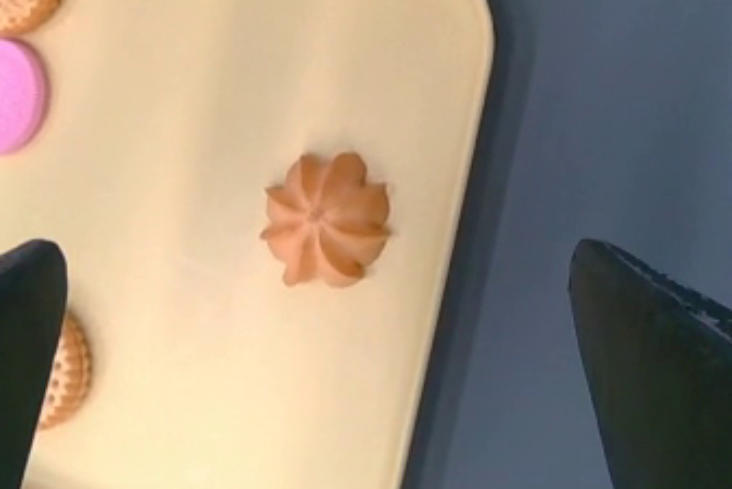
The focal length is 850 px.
Does the yellow tray at pixel x=207, y=51 need to move down or up in the image so that it reaches the orange flower-shaped cookie at pixel x=326, y=220?
=> down
If the robot picked up the orange flower-shaped cookie at pixel x=326, y=220, would it need to carry it left or right to reach the yellow tray at pixel x=207, y=51?
=> left
Can you confirm whether the orange flower-shaped cookie at pixel x=326, y=220 is wider than 2 cm? Return a boolean.
=> true
